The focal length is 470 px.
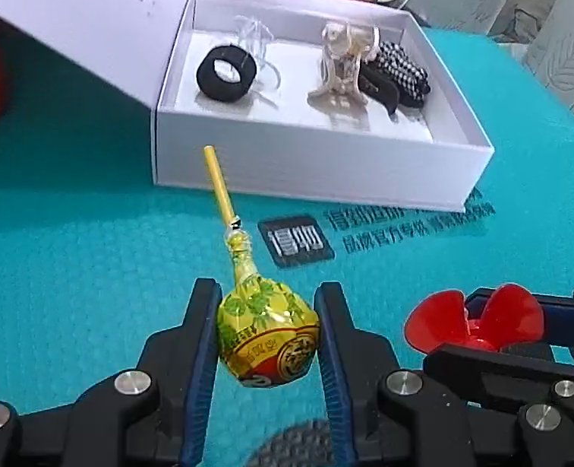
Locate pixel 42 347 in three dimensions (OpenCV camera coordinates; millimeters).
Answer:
(-119, 60, 204)

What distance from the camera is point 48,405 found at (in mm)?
187

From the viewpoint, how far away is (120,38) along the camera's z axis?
25.2 cm

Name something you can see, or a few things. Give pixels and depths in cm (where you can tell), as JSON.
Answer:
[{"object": "black checked clip", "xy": [398, 81], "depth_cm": 38.2}, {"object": "black ring", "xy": [225, 71]}, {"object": "lollipop", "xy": [265, 338], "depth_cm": 10.6}, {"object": "open white box", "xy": [318, 167], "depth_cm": 28.8}, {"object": "clear hair clip", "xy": [341, 72]}]

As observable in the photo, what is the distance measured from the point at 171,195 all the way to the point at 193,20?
0.720ft

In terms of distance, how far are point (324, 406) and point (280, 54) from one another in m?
0.325

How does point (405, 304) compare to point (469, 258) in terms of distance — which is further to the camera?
point (469, 258)

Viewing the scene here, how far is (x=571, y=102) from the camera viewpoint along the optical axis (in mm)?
556

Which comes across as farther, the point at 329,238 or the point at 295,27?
the point at 295,27

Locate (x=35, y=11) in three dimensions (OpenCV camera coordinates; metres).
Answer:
(-0.140, -0.120, 0.209)

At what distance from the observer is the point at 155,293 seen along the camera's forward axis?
9.42 inches

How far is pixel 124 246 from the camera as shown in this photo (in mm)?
254

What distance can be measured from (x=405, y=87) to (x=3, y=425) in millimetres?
383

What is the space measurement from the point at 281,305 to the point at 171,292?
14.4 centimetres

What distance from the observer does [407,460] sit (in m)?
0.071

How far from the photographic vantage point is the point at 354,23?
1.410ft

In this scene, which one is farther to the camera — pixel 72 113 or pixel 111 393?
pixel 72 113

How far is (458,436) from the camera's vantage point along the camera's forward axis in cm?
6.9
